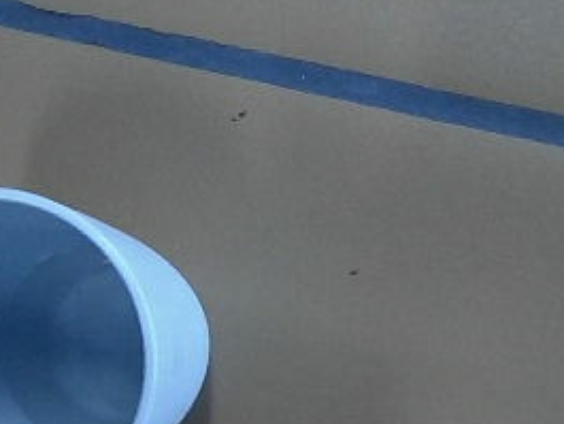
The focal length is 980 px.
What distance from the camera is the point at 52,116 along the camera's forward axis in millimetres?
344

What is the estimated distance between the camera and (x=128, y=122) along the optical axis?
1.112 ft

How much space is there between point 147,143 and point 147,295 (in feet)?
0.371

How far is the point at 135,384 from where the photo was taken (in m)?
0.324

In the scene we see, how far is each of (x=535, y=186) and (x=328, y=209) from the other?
0.067m

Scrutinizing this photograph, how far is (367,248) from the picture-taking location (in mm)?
322

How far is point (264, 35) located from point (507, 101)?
0.271 ft

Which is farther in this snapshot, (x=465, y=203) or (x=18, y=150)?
(x=18, y=150)

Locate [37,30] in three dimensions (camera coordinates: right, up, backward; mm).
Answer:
(-82, 60, -347)

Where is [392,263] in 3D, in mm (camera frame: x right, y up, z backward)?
(36, -17, -320)

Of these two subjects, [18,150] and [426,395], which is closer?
[426,395]

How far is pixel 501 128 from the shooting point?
319mm

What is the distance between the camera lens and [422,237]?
1.047 feet

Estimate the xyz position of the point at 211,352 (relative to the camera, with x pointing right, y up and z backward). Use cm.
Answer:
(-2.3, -4.7, -32.8)

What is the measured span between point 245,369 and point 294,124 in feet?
0.271

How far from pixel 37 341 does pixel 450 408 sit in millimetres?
135

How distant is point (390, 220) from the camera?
12.66 inches

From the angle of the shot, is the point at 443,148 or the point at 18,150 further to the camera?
the point at 18,150

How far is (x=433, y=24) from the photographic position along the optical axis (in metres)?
0.325

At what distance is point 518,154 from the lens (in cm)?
31.7

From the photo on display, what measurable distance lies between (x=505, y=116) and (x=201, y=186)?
0.103 meters
